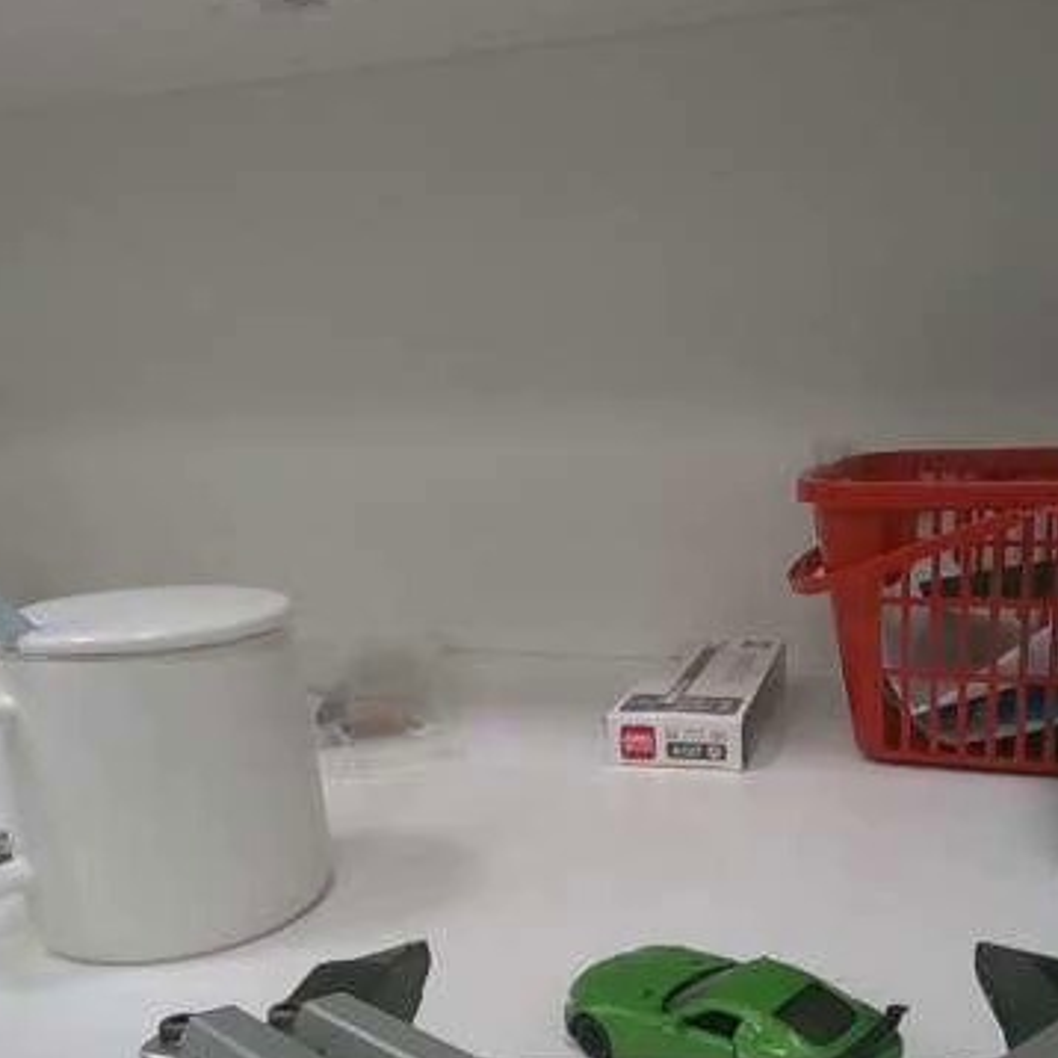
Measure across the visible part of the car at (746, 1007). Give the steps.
Actual span ~ 7.1 cm
Opposite edges: (565, 1007), (873, 1007)
Apparent span = 873 - 565 = 308 px
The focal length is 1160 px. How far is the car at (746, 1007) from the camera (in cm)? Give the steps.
Depth = focal length * actual span / apparent span = 1160 * 7.1 / 308 = 26.7 cm
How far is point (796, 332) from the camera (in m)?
0.60
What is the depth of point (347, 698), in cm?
54.6
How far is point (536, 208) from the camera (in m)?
0.62
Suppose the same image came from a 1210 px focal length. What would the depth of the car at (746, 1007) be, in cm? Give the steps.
Depth = focal length * actual span / apparent span = 1210 * 7.1 / 308 = 27.9 cm
